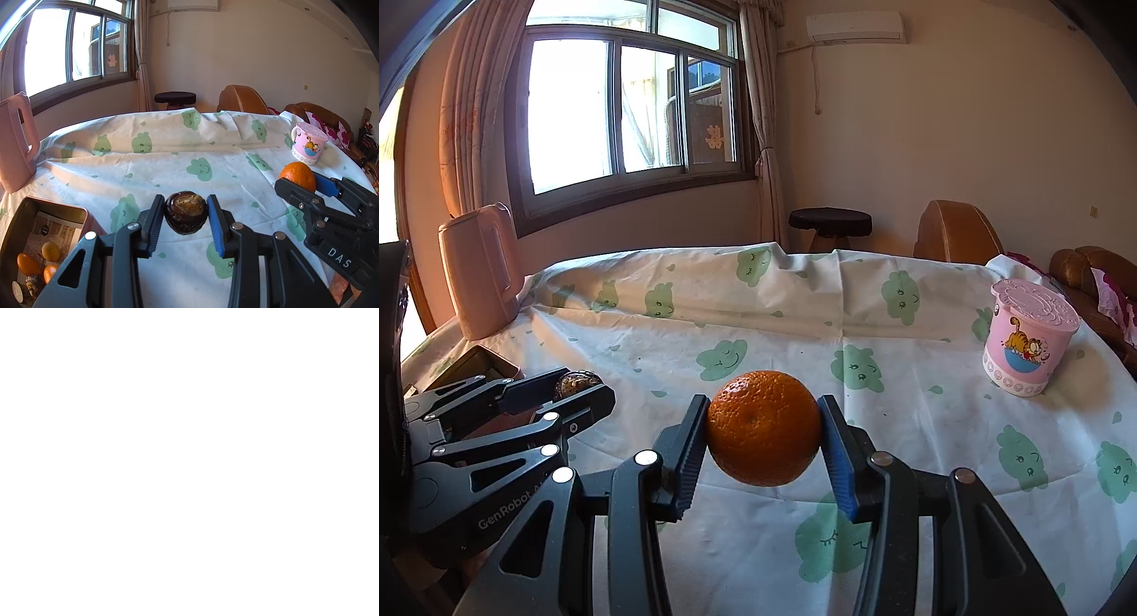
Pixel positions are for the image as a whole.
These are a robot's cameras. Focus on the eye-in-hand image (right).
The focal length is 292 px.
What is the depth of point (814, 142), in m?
2.028
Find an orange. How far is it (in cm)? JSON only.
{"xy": [763, 434], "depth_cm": 9.3}
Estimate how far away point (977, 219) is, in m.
0.943
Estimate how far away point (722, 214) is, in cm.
192.3
